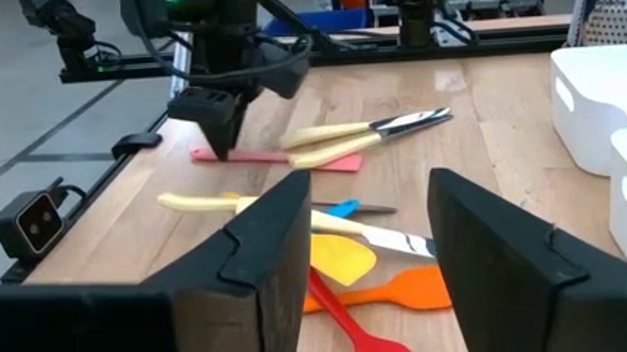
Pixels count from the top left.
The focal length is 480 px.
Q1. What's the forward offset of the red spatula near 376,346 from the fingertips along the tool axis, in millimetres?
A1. 139 millimetres.

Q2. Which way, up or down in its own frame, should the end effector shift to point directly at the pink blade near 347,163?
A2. Go down.

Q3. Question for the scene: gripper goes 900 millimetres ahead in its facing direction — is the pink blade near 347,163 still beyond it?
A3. No.

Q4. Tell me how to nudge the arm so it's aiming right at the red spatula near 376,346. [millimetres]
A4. About 24 millimetres right and 197 millimetres down.

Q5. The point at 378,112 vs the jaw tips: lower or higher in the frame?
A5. The point at 378,112 is higher in the frame.

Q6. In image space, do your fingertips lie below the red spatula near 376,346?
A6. No.

